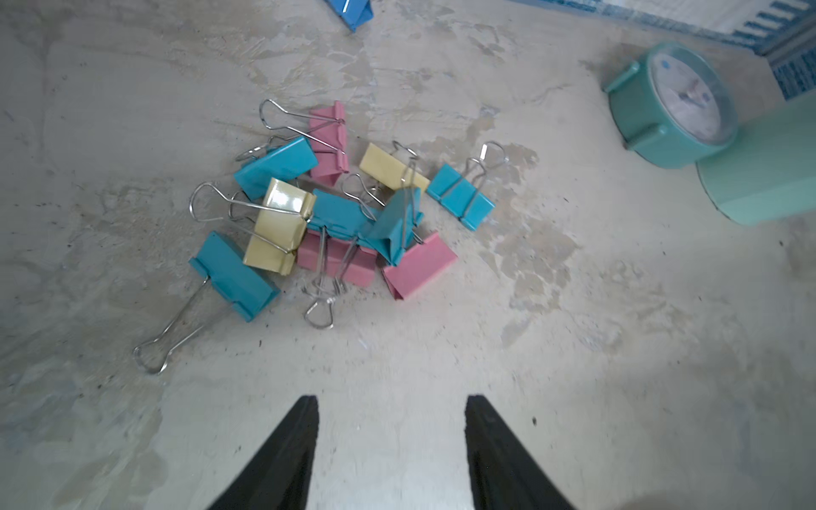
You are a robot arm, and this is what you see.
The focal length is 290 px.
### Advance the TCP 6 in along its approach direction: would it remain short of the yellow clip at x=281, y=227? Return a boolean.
False

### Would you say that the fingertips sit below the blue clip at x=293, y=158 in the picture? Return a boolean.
True

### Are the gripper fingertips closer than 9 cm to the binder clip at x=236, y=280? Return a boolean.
False

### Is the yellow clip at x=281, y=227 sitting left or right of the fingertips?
Left

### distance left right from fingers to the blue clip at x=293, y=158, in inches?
Left: 2.7 in

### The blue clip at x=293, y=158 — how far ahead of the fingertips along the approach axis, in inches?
5.3 in

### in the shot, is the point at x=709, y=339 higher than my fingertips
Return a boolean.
True

